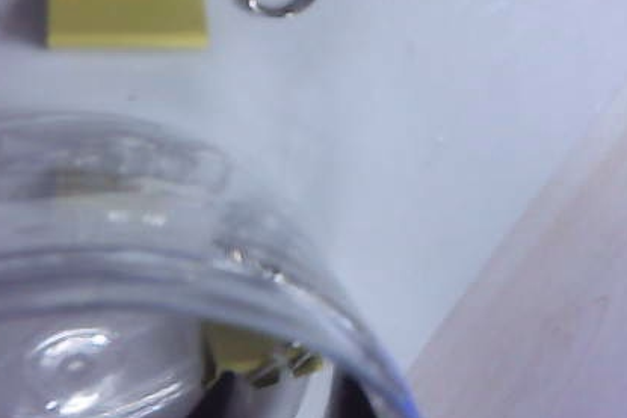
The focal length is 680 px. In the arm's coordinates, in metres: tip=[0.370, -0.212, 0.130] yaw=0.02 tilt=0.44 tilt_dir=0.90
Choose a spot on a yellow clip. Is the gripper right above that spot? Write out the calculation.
Yellow clip: pixel (115, 6)
Where the gripper would land: (252, 275)
Gap right in the picture ≈ -0.023 m
Gap up in the picture ≈ 0.051 m
Picture right, in the arm's axes = (cos(yaw), sin(yaw)) = (cos(0.02), sin(0.02)) = (1.000, 0.020)
Picture up, in the arm's axes = (-sin(yaw), cos(yaw)) = (-0.020, 1.000)
Move = gap right · picture right + gap up · picture up = -0.023 · (1.000, 0.020) + 0.051 · (-0.020, 1.000) = (-0.024, 0.051) m
Target = tip + move = (0.370, -0.212) + (-0.024, 0.051) = (0.346, -0.161) m
Distance to move = √((-0.024)² + 0.051²) = 0.056 m
Lined up (within 0.02 m)? 0.056 ≥ 0.02, so no
